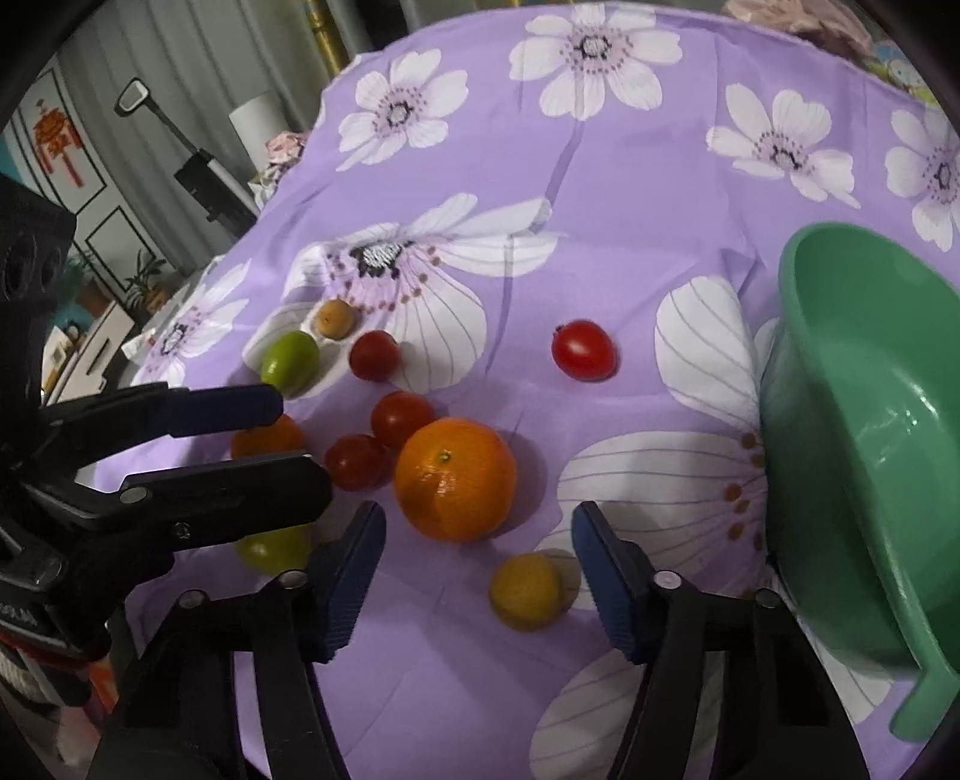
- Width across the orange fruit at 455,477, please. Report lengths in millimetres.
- 42 mm.
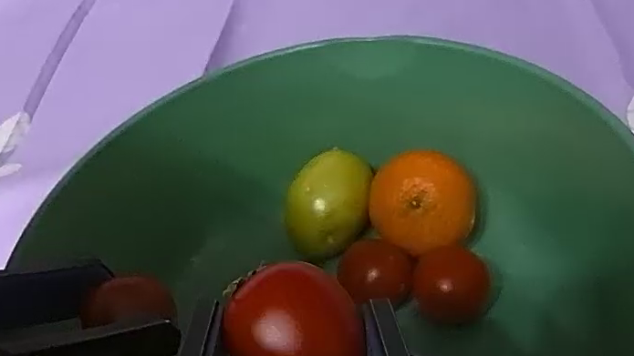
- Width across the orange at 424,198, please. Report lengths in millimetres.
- 42 mm.
